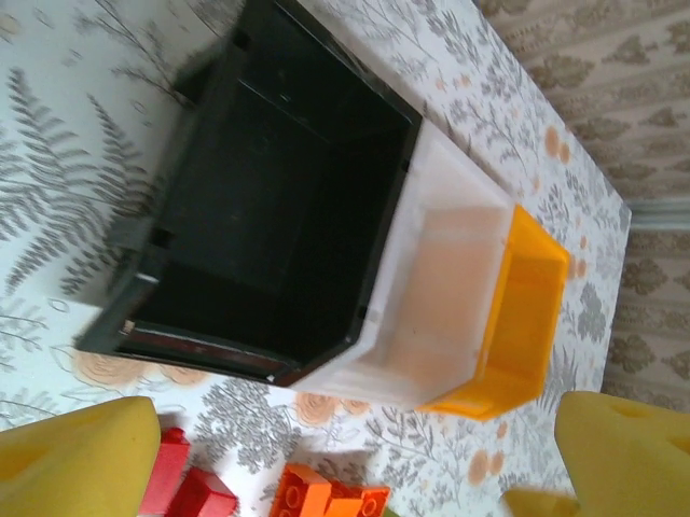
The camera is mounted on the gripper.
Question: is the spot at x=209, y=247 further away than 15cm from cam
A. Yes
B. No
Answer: A

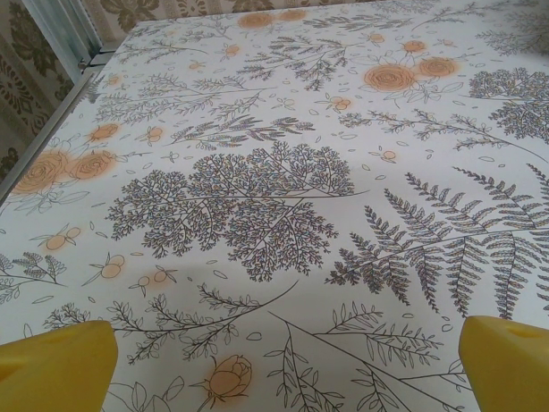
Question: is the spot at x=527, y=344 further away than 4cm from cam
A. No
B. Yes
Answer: B

